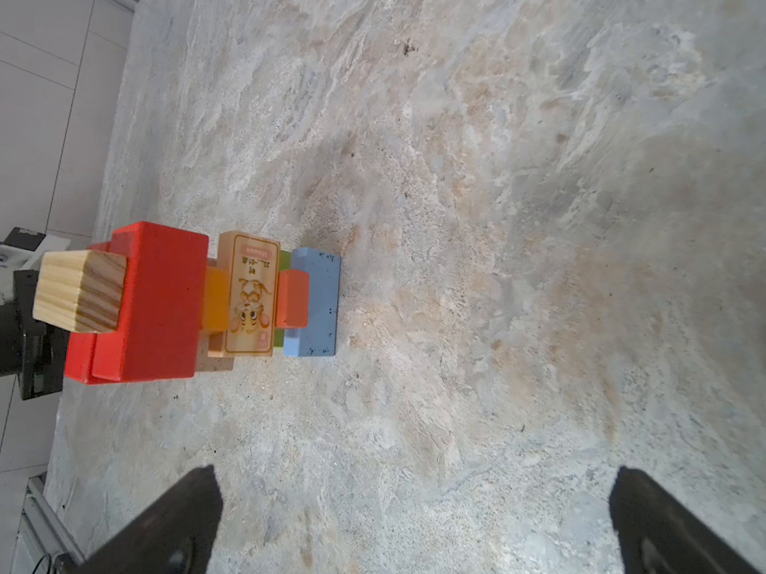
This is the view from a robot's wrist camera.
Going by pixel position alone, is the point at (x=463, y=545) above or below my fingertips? below
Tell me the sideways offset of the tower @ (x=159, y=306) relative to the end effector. left 0.103 metres
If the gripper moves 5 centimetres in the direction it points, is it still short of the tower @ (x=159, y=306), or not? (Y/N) Y
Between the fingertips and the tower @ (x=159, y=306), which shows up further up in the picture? the tower @ (x=159, y=306)
